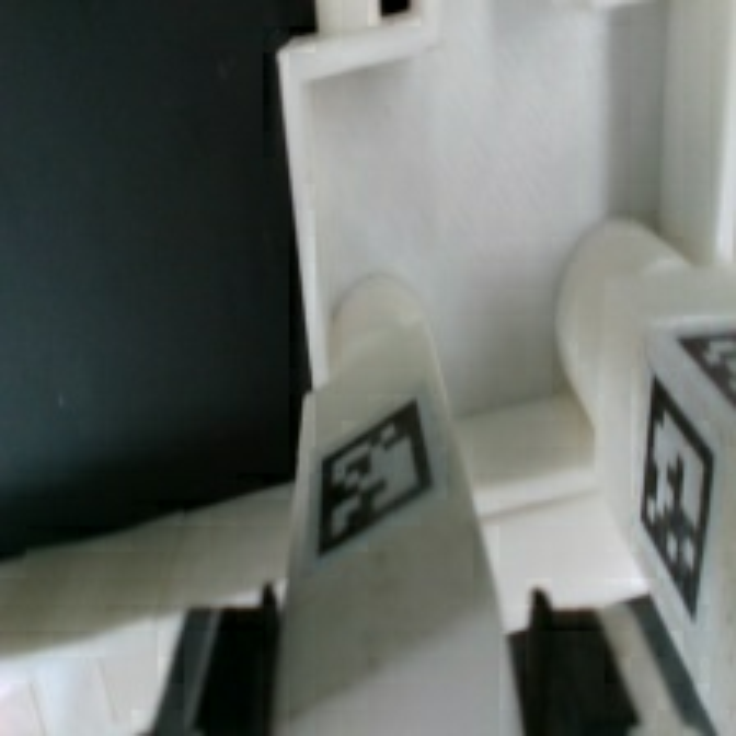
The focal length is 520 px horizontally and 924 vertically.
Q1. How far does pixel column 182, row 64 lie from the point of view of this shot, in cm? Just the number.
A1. 13.5

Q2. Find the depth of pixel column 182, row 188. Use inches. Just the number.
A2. 5.6

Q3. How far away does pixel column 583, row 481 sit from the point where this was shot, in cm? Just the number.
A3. 13.4

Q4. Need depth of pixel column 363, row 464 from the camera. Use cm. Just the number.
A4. 8.6

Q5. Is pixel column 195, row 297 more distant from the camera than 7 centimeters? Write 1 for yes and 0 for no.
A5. 1

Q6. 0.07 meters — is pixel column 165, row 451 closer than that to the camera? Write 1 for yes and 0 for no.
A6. 0

